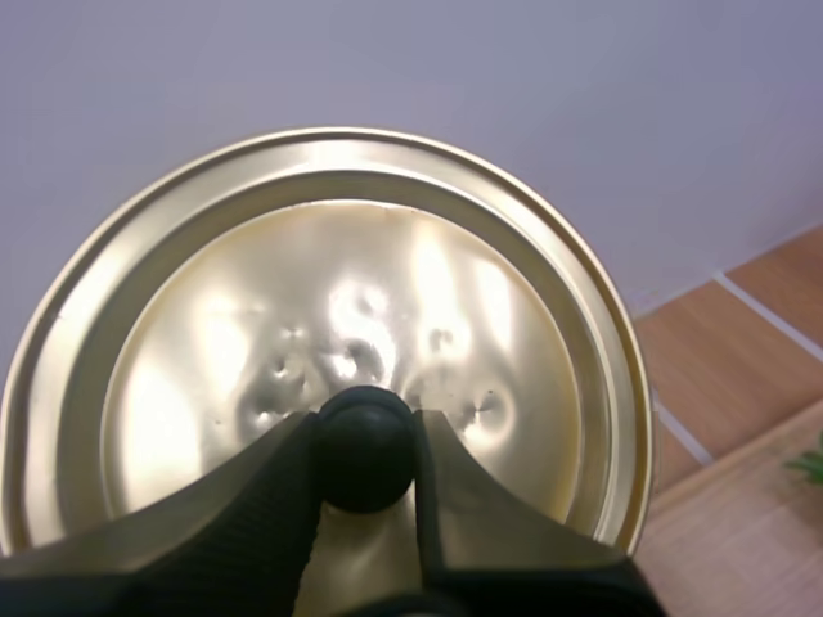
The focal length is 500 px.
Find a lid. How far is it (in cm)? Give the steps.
Position in the image: (301, 266)
Endpoints: (22, 341), (635, 338)
Span in pixels = √((635 - 22)² + (341 - 338)²) = 613 px
Physical span ≈ 16.7 cm
Depth = focal length × physical span / span in pixels = 500 × 16.7 / 613 = 13.6 cm
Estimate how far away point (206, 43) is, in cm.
16.1
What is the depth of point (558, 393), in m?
0.156
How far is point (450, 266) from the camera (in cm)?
15.6
